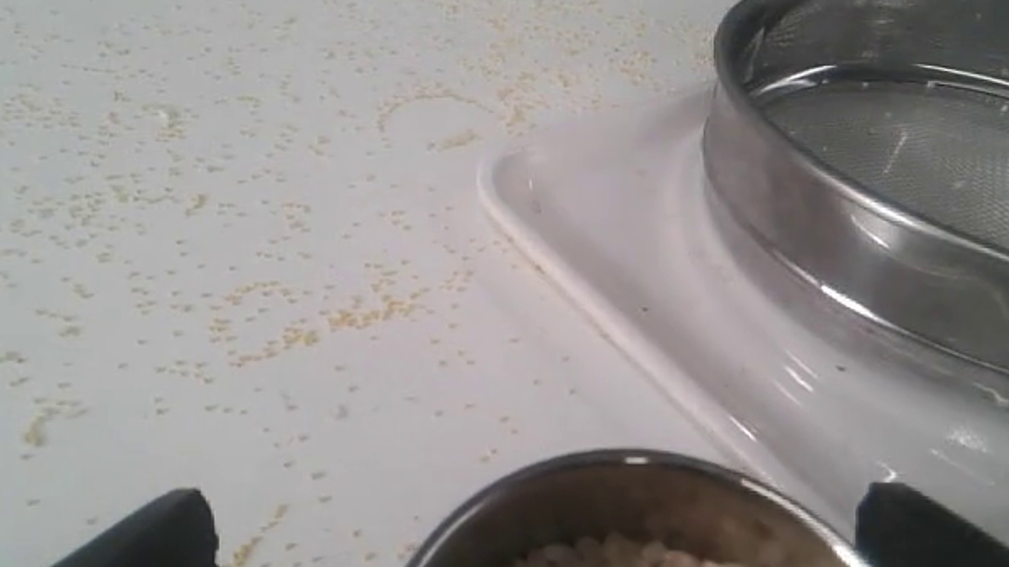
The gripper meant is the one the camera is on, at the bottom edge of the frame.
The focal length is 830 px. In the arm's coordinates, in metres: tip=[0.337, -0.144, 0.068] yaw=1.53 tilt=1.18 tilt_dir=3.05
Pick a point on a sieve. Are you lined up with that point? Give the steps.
Sieve: pixel (884, 137)
Where the gripper would land if it went straight down: (535, 545)
Error right in the image ≈ 0.143 m
Error up in the image ≈ 0.216 m
Image right, in the arm's axes = (cos(yaw), sin(yaw)) = (cos(1.53), sin(1.53)) = (0.041, 0.999)
Image up, in the arm's axes = (-sin(yaw), cos(yaw)) = (-0.999, 0.041)
Move = error right · image right + error up · image up = 0.143 · (0.041, 0.999) + 0.216 · (-0.999, 0.041) = (-0.210, 0.152) m
Target = tip + move = (0.337, -0.144) + (-0.210, 0.152) = (0.127, 0.008) m
Distance to move = √((-0.210)² + 0.152²) = 0.259 m
Lined up (within 0.02 m)? 0.259 ≥ 0.02, so no
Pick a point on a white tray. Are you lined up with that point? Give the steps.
White tray: pixel (599, 199)
Where the gripper would land if it went straight down: (535, 545)
Error right in the image ≈ 0.032 m
Error up in the image ≈ 0.169 m
Image right, in the arm's axes = (cos(yaw), sin(yaw)) = (cos(1.53), sin(1.53)) = (0.041, 0.999)
Image up, in the arm's axes = (-sin(yaw), cos(yaw)) = (-0.999, 0.041)
Move = error right · image right + error up · image up = 0.032 · (0.041, 0.999) + 0.169 · (-0.999, 0.041) = (-0.168, 0.039) m
Target = tip + move = (0.337, -0.144) + (-0.168, 0.039) = (0.169, -0.105) m
Distance to move = √((-0.168)² + 0.039²) = 0.172 m
Lined up (within 0.02 m)? 0.172 ≥ 0.02, so no
